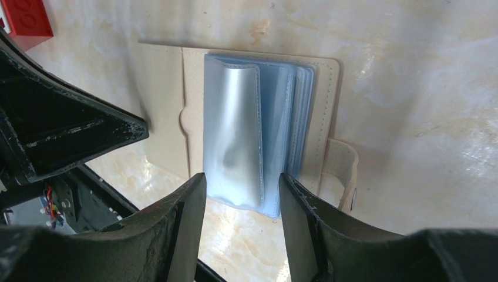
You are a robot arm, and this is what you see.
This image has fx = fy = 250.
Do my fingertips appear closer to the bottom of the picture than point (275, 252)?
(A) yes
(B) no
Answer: B
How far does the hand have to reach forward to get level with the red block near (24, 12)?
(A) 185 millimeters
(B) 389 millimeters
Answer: A
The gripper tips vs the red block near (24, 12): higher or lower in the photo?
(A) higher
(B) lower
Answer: B
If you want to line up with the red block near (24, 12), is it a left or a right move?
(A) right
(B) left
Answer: B
